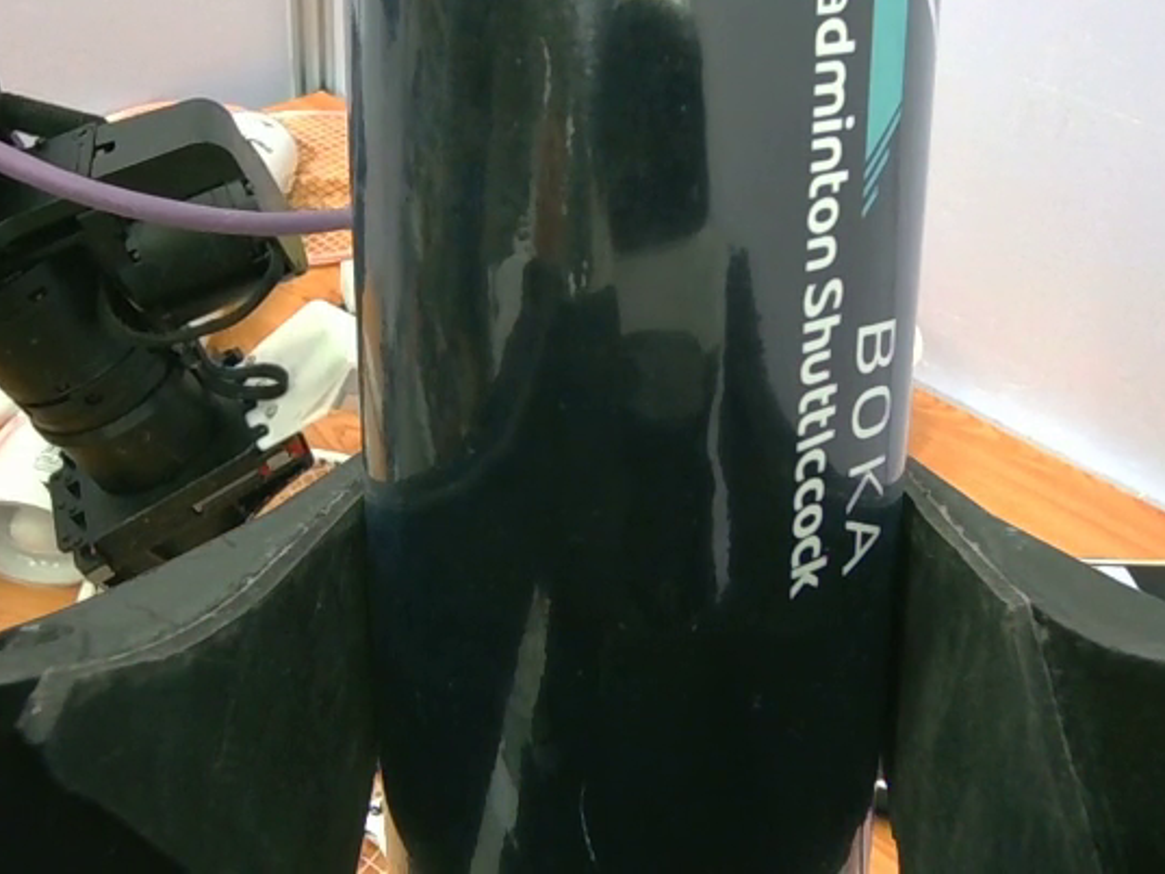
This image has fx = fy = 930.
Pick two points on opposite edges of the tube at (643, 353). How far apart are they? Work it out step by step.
Real size ≈ 5.8 cm
Opposite edges: (363, 353), (910, 353)
Size in the image = 910 - 363 = 547 px
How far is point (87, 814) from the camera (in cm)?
6.4
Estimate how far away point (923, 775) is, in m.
0.11
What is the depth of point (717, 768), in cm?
9.5
